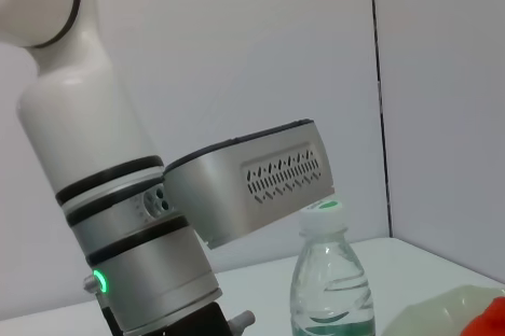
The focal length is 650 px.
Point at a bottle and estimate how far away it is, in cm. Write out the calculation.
Position in the image: (331, 304)
Edge pixels: (293, 328), (373, 321)
Size in pixels = sqrt((373 - 293)**2 + (328 - 321)**2) = 80 px
Real size ~ 5.6 cm
Depth = focal length * real size / size in pixels = 650 * 5.6 / 80 = 45.5 cm
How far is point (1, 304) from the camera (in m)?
0.83
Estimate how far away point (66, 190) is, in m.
0.32
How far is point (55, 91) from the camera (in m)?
0.31
